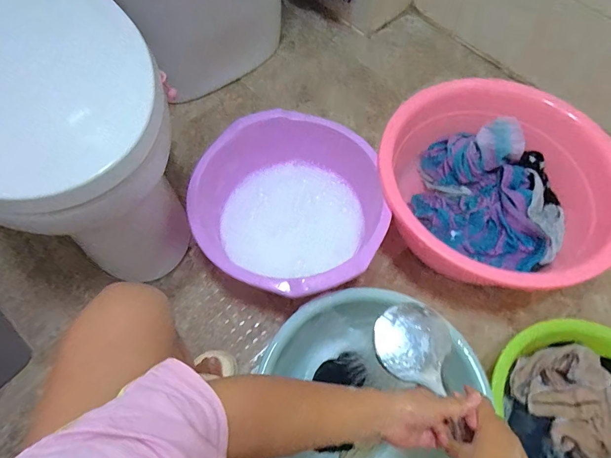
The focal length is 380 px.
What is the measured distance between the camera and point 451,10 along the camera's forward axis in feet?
3.565

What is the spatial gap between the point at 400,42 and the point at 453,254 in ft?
2.428

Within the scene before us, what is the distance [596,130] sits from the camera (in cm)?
71.0

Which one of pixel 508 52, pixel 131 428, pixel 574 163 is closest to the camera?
pixel 131 428

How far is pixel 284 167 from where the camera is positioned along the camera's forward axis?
0.884 meters

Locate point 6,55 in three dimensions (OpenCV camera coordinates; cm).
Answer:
(-54.2, -31.5, 69.3)

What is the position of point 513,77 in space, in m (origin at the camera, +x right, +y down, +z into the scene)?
(0.573, -0.417, 1.054)

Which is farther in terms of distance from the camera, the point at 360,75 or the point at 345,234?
the point at 360,75

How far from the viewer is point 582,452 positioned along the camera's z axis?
633 mm

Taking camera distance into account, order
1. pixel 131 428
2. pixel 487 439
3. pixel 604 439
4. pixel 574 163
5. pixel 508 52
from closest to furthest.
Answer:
1. pixel 131 428
2. pixel 487 439
3. pixel 604 439
4. pixel 574 163
5. pixel 508 52

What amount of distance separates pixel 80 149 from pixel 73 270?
360 millimetres

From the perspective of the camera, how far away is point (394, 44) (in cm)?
111.3

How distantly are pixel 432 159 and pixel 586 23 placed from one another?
0.472m

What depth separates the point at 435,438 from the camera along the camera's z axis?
17.83 inches

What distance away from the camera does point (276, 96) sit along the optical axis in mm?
1037

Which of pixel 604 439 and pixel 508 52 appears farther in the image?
pixel 508 52

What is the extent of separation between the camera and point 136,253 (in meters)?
0.799

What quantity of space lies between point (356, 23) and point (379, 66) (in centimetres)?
15.3

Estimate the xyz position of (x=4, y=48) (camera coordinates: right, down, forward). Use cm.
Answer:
(-53.0, -31.8, 67.4)

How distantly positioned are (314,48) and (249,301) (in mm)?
739

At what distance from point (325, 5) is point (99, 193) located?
0.899 metres

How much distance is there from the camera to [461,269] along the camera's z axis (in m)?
0.674

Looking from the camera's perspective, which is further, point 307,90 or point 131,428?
point 307,90
